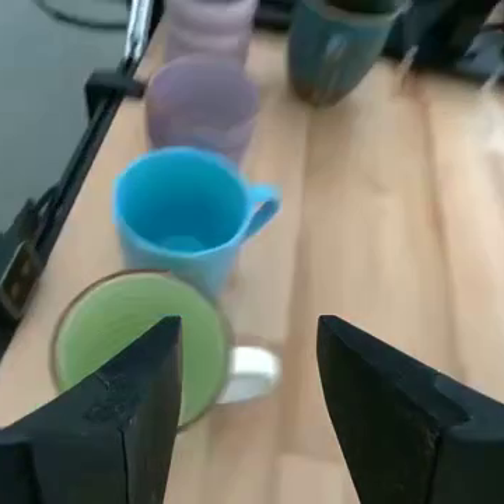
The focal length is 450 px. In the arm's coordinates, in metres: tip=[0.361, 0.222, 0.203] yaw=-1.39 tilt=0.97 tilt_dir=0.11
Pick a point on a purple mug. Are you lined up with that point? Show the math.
Purple mug: pixel (202, 98)
Going straight down, the gripper lands at: (195, 477)
Error right in the image ≈ -0.007 m
Error up in the image ≈ 0.269 m
Image right, in the arm's axes = (cos(yaw), sin(yaw)) = (cos(-1.39), sin(-1.39)) = (0.180, -0.984)
Image up, in the arm's axes = (-sin(yaw), cos(yaw)) = (0.984, 0.180)
Move = error right * image right + error up * image up = -0.007 * (0.180, -0.984) + 0.269 * (0.984, 0.180) = (0.263, 0.055) m
New position = tip + move = (0.361, 0.222) + (0.263, 0.055) = (0.624, 0.277) m
Distance to move = sqrt(0.263^2 + 0.055^2) = 0.269 m
Lined up (within 0.02 m)? 0.269 >= 0.02, so no
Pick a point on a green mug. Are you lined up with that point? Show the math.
Green mug: pixel (230, 373)
Going straight down, the gripper lands at: (195, 477)
Error right in the image ≈ 0.009 m
Error up in the image ≈ 0.031 m
Image right, in the arm's axes = (cos(yaw), sin(yaw)) = (cos(-1.39), sin(-1.39)) = (0.180, -0.984)
Image up, in the arm's axes = (-sin(yaw), cos(yaw)) = (0.984, 0.180)
Move = error right * image right + error up * image up = 0.009 * (0.180, -0.984) + 0.031 * (0.984, 0.180) = (0.032, -0.003) m
New position = tip + move = (0.361, 0.222) + (0.032, -0.003) = (0.393, 0.219) m
Distance to move = sqrt(0.032^2 + (-0.003)^2) = 0.032 m
Lined up (within 0.02 m)? 0.032 >= 0.02, so no
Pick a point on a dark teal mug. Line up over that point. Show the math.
Dark teal mug: pixel (342, 27)
Going straight down, the gripper lands at: (195, 477)
Error right in the image ≈ 0.114 m
Error up in the image ≈ 0.348 m
Image right, in the arm's axes = (cos(yaw), sin(yaw)) = (cos(-1.39), sin(-1.39)) = (0.180, -0.984)
Image up, in the arm's axes = (-sin(yaw), cos(yaw)) = (0.984, 0.180)
Move = error right * image right + error up * image up = 0.114 * (0.180, -0.984) + 0.348 * (0.984, 0.180) = (0.363, -0.050) m
New position = tip + move = (0.361, 0.222) + (0.363, -0.050) = (0.724, 0.172) m
Distance to move = sqrt(0.363^2 + (-0.050)^2) = 0.366 m
Lined up already (within 0.02 m)? 0.366 >= 0.02, so no
